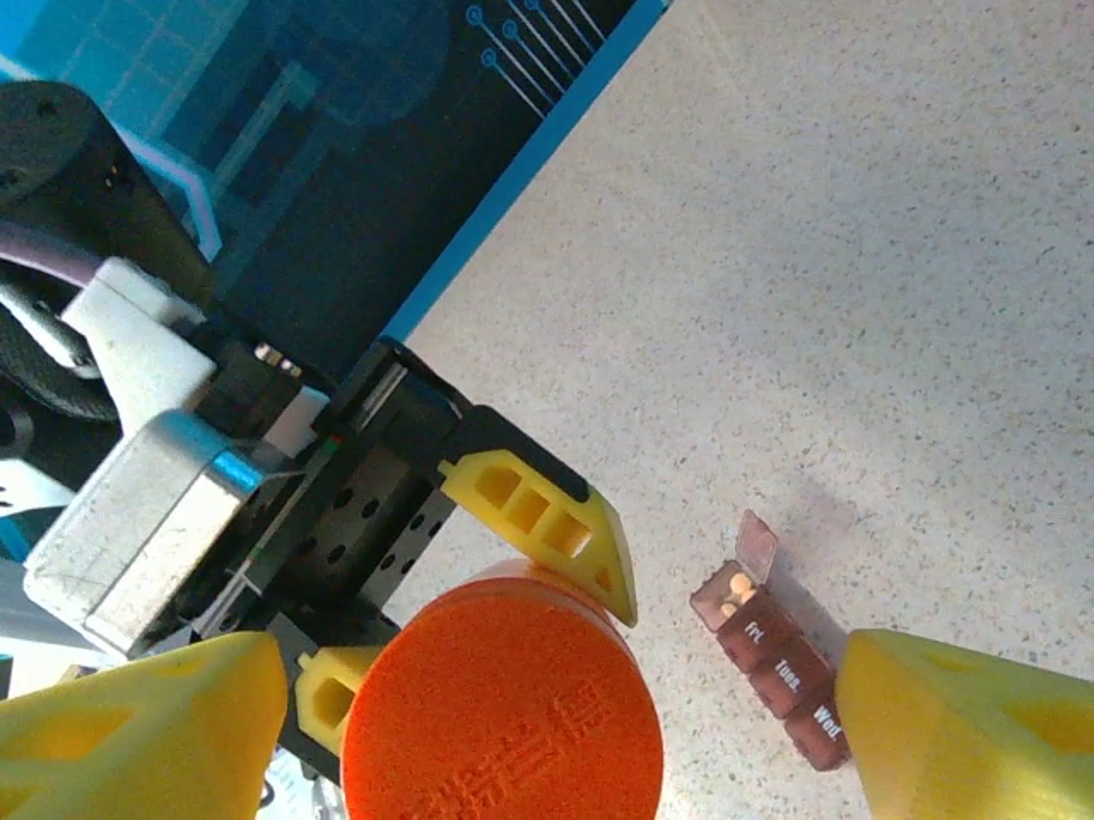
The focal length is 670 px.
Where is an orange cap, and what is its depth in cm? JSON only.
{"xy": [506, 708], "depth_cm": 10.2}
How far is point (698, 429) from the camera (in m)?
0.471
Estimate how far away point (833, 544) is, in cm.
38.2
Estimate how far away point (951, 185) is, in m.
0.423
